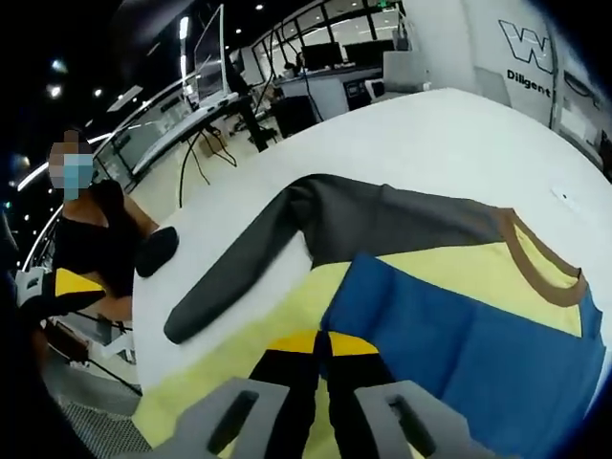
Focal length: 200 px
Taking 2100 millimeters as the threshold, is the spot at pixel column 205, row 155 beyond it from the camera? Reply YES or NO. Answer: YES.
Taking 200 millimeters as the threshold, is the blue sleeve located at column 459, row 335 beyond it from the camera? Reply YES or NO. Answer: NO.
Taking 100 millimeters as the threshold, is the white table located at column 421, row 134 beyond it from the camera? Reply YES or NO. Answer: YES.
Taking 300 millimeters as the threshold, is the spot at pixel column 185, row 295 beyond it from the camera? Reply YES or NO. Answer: NO.
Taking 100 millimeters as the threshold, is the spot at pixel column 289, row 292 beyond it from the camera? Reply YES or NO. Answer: YES.
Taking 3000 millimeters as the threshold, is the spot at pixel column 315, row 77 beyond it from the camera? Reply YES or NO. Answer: NO.
